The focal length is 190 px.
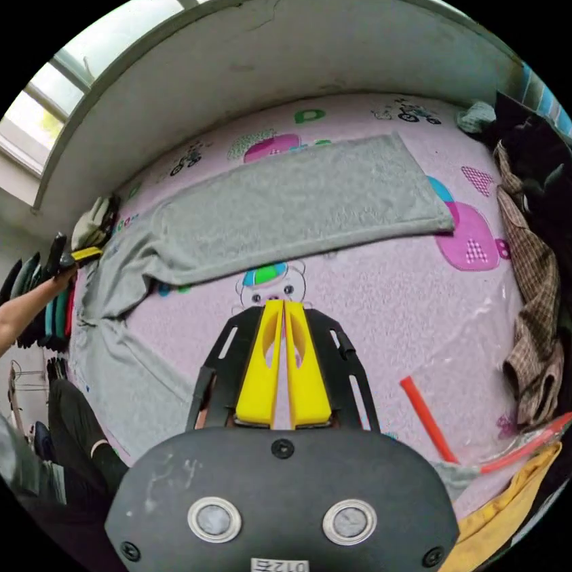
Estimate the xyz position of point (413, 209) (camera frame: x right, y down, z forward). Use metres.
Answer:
(0.199, -0.122, 0.246)

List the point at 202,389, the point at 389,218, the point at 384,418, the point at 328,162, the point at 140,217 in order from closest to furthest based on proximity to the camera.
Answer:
the point at 202,389, the point at 384,418, the point at 389,218, the point at 328,162, the point at 140,217

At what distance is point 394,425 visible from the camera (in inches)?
6.62

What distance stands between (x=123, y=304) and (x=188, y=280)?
0.774 feet

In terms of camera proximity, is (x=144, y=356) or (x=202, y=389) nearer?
(x=202, y=389)

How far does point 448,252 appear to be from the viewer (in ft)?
0.704

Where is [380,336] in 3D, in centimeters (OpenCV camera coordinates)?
(11.7, 6.1, 21.0)

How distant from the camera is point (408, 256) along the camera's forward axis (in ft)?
0.757

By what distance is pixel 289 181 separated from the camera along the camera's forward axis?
335 millimetres

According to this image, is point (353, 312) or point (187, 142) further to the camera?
point (187, 142)

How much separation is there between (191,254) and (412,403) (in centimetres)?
43.5

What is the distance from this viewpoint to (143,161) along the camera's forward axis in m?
0.612

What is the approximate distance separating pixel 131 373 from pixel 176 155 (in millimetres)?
756

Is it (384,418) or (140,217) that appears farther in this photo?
(140,217)

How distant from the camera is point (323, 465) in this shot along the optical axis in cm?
3.6

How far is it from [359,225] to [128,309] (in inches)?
20.43

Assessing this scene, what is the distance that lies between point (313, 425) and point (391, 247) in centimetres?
25.6

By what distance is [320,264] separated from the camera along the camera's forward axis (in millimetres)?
264

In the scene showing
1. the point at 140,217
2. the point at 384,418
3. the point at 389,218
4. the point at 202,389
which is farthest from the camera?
the point at 140,217

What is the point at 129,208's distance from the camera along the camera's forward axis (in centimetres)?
55.5

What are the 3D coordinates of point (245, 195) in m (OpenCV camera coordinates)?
(-0.079, -0.182, 0.355)

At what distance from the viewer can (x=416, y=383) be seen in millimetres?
178

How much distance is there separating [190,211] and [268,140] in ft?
0.872
